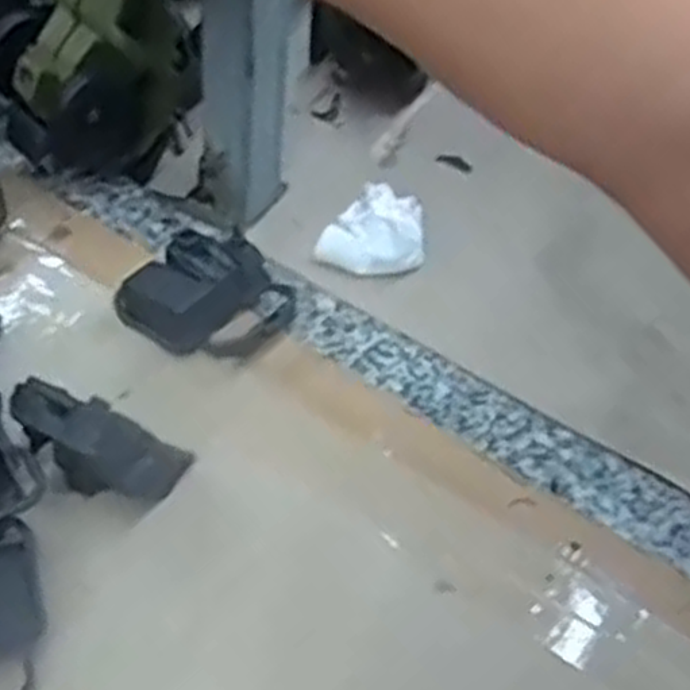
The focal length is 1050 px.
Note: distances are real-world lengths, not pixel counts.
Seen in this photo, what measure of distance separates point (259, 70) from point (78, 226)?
12.0 centimetres

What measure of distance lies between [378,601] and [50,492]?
0.14m

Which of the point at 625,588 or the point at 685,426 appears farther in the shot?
the point at 685,426

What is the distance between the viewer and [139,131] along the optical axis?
560mm

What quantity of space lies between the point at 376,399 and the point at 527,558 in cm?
10.4

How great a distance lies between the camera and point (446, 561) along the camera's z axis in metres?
0.44

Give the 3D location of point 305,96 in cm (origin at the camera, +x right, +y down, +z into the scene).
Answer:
(-2.4, -13.7, 62.6)

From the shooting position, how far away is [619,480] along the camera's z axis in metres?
0.48

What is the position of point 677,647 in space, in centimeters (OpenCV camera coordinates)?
(13.4, 12.3, 42.5)

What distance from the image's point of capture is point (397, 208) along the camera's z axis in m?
0.56

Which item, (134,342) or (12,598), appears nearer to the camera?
(12,598)

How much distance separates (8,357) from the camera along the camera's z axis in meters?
0.48

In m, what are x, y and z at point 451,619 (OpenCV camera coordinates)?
(0.043, 0.112, 0.421)

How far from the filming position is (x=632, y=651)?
1.385ft

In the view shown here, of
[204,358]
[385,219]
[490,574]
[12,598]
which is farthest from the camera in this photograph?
[385,219]

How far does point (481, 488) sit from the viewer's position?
0.47 meters

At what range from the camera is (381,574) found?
1.411ft

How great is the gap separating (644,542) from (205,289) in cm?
22.5

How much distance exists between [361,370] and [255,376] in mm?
53

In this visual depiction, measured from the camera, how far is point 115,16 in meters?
0.52

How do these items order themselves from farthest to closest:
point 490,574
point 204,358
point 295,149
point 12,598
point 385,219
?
point 295,149
point 385,219
point 204,358
point 490,574
point 12,598

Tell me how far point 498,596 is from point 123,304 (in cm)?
21.6

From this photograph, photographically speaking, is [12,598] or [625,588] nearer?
[12,598]
